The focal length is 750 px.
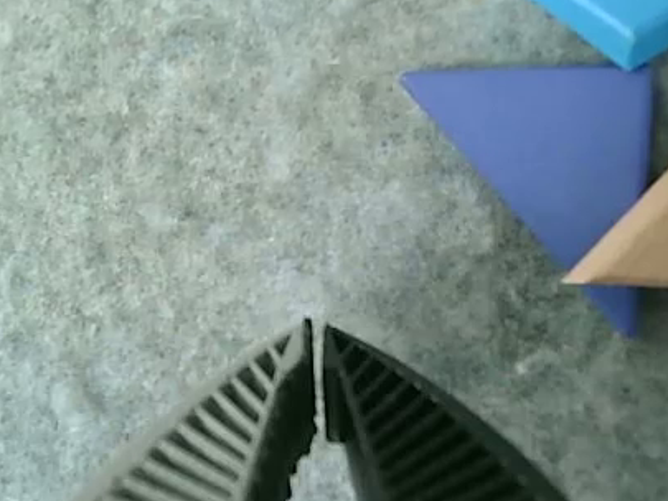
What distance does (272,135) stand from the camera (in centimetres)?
14.6

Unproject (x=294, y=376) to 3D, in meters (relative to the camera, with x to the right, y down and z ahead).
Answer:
(-0.006, 0.019, 0.115)

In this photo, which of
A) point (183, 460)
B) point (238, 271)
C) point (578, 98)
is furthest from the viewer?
point (238, 271)

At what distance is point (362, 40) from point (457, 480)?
85 millimetres

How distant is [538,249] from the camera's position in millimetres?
130

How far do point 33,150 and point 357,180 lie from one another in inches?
2.79

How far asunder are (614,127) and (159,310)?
0.300 ft

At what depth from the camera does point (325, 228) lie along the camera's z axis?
0.464 feet

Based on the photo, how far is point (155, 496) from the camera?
0.09 meters

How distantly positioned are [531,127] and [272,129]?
50 mm

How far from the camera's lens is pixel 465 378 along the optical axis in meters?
0.13

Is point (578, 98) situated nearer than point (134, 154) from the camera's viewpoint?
Yes

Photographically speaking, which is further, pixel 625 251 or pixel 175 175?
pixel 175 175

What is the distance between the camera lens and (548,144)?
125 mm

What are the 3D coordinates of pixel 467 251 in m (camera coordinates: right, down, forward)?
(0.024, 0.000, 0.133)

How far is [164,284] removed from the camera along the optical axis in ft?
0.49

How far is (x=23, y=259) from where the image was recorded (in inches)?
6.29

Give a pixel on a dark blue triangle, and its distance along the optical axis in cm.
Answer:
[553,145], 12.5 cm
